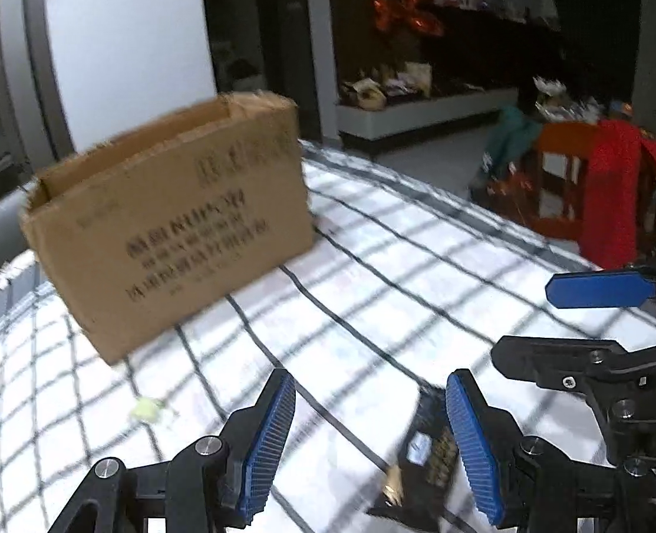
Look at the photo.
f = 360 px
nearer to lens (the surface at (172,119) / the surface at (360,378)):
surface at (360,378)
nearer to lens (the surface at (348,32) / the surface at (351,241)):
surface at (351,241)
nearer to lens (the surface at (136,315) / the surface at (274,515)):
surface at (274,515)
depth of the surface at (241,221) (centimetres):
29
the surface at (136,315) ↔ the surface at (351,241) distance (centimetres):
22
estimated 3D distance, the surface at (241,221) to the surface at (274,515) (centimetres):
22
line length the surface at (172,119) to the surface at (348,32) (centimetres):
234
